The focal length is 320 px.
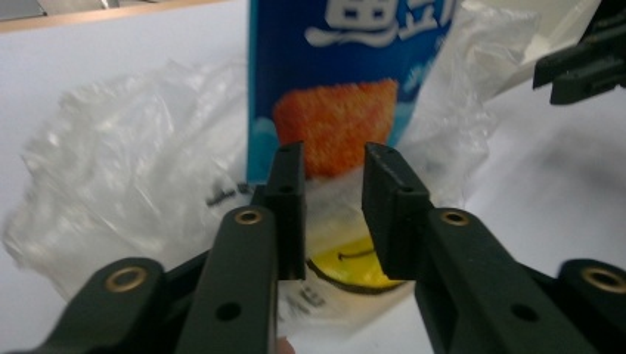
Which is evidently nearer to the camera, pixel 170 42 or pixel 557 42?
pixel 170 42

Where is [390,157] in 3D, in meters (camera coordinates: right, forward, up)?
(0.024, 0.099, 0.006)

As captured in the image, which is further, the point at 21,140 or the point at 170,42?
the point at 170,42

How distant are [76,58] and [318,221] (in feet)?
0.96

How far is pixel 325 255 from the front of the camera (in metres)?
0.18

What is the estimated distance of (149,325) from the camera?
0.177 feet

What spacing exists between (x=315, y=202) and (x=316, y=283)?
0.06 meters

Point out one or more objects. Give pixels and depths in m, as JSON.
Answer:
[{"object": "pouch", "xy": [347, 74], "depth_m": 0.152}]

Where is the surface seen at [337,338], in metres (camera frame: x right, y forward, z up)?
(0.014, 0.181, -0.092)

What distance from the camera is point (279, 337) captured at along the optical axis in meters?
0.18

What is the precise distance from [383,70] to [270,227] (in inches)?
4.64

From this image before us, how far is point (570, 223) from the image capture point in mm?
271

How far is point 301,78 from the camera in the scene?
146mm

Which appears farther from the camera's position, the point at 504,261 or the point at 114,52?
the point at 114,52

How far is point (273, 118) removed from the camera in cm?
15.8

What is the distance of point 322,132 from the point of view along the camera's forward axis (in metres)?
0.17

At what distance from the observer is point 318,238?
17.2 centimetres

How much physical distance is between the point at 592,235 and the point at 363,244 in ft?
0.72
